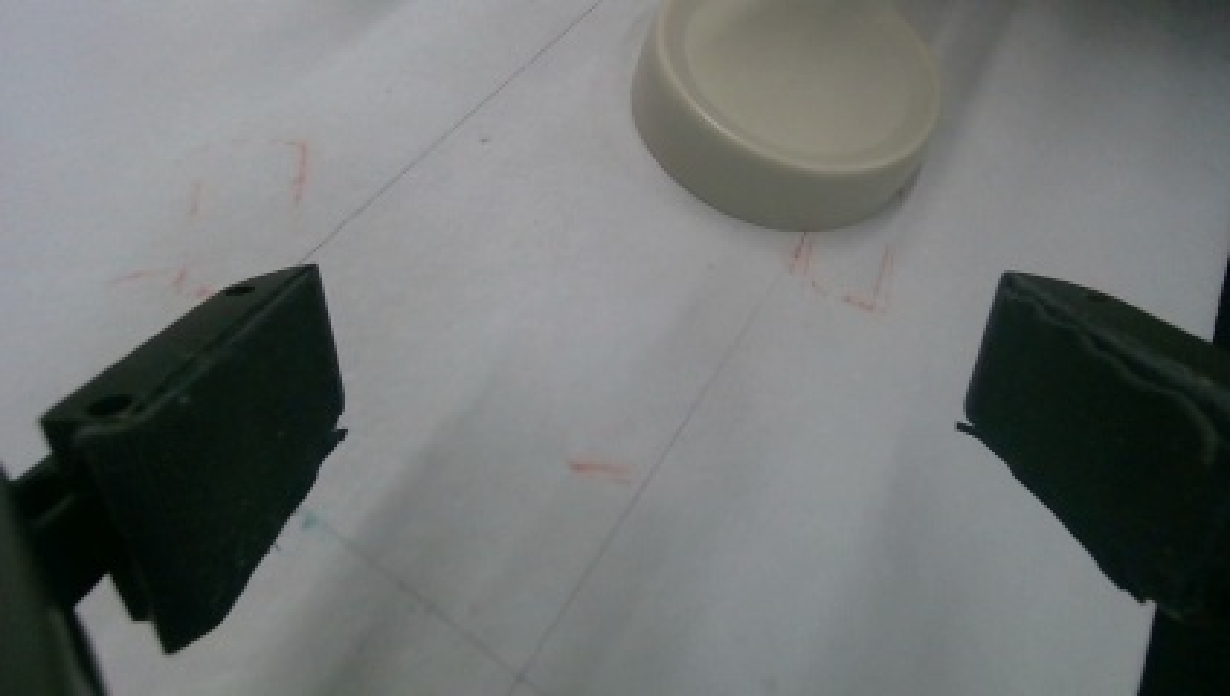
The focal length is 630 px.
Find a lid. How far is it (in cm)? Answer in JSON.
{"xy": [790, 111], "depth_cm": 16.0}
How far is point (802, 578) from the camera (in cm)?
13.1
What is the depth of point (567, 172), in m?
0.166
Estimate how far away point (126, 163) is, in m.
0.148
